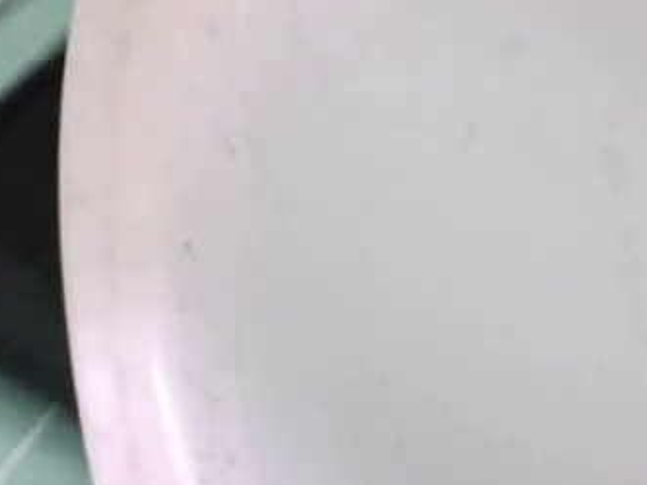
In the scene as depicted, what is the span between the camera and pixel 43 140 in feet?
1.803

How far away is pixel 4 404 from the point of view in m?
0.483

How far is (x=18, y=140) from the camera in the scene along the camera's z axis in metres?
0.549

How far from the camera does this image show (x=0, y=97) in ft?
1.843

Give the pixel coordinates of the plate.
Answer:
(488, 311)

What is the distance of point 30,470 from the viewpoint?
0.468 meters

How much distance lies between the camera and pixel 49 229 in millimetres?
525

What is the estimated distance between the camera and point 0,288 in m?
0.505
